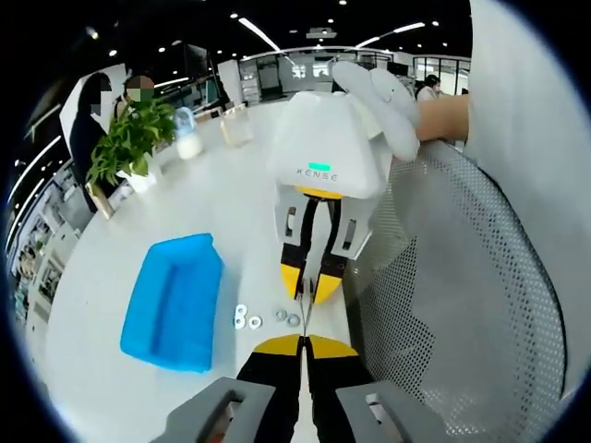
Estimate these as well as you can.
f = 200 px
1. which of the spot at 412,298 and the spot at 349,360 does the camera see from farther away
[a] the spot at 412,298 [b] the spot at 349,360
a
2. please estimate depth for the spot at 151,334
[a] 7.2 inches [b] 10.6 inches
a
3. Looking at this photo, what's the depth of the spot at 265,250?
[a] 15.0 inches [b] 10.7 inches
b
4. What is the distance between the camera and the spot at 270,98?
[a] 70.2 inches [b] 45.4 inches [c] 108.6 inches [d] 167.8 inches
d
